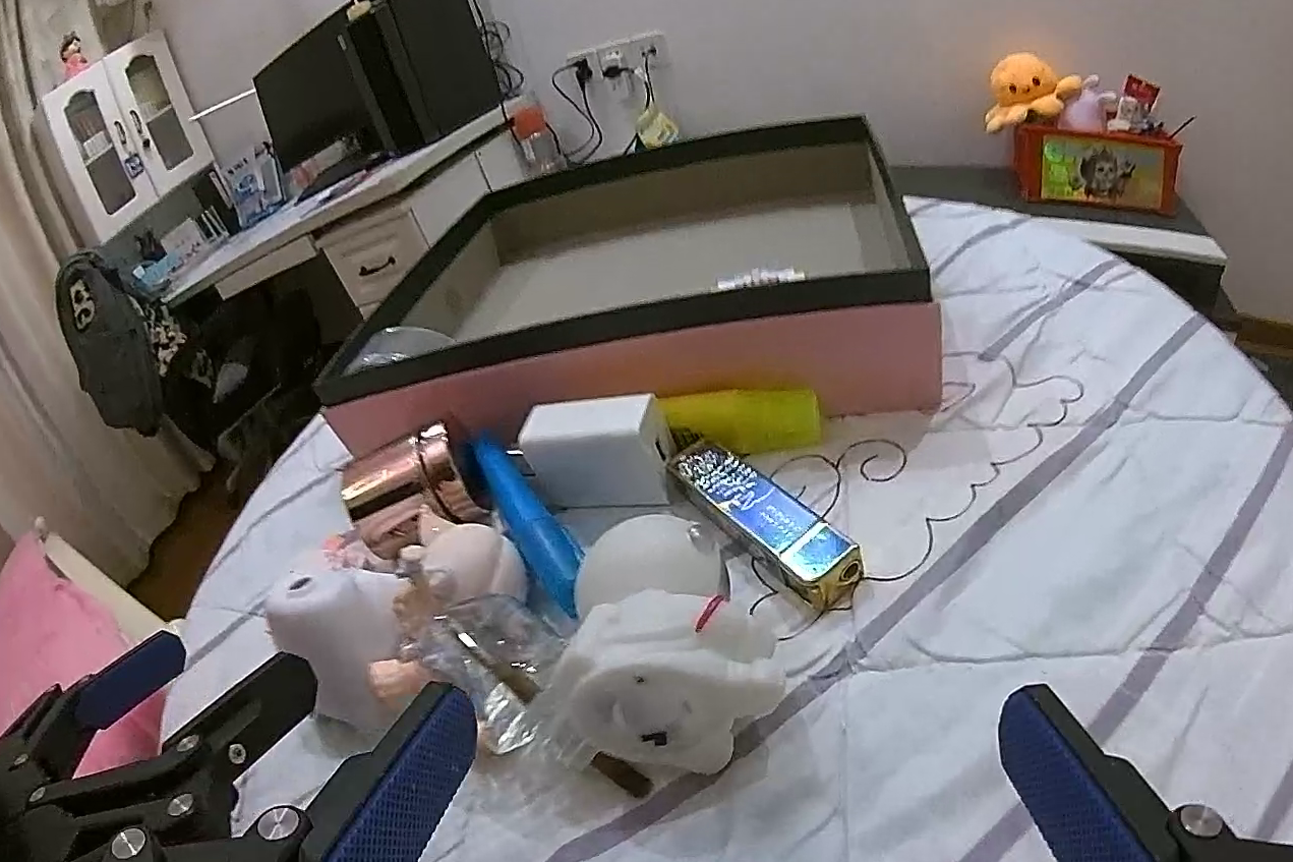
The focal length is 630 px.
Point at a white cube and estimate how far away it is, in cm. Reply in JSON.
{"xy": [593, 446], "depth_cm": 21.1}
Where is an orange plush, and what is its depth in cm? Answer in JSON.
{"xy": [1025, 84], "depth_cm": 85.2}
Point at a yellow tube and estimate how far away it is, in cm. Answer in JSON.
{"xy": [746, 420], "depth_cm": 22.5}
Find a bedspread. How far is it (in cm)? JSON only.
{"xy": [949, 731], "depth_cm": 14.9}
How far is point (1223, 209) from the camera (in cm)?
98.5
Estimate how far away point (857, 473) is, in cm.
21.7
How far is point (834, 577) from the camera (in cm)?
18.0
